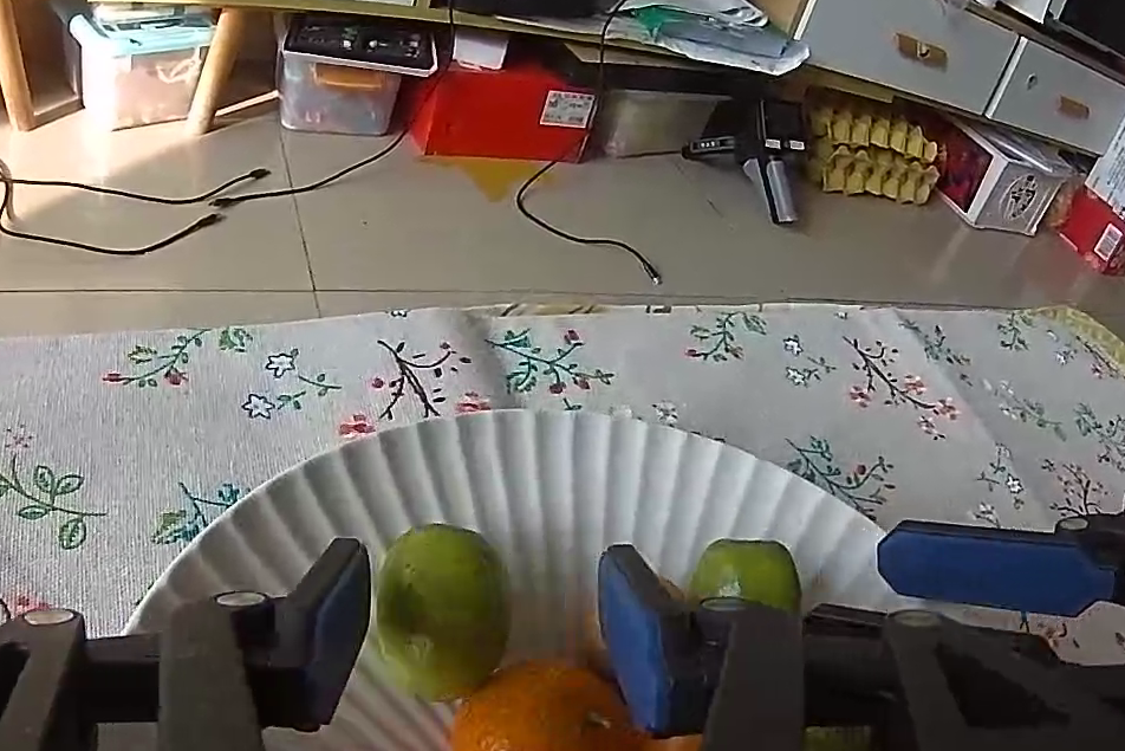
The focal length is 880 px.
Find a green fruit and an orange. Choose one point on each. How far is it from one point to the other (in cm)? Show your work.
Green fruit: pixel (442, 623), depth ≈ 16.0 cm
Orange: pixel (539, 732), depth ≈ 15.1 cm
Gap across the image ≈ 2.6 cm
Depth gap = 16.0 - 15.1 = 0.9 cm
Straight-line distance = √(gap across the image² + depth gap²) = √(2.6² + 0.9²) = 2.8 cm
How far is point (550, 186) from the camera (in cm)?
110.2
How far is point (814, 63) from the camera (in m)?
1.139
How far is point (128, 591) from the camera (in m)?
0.188
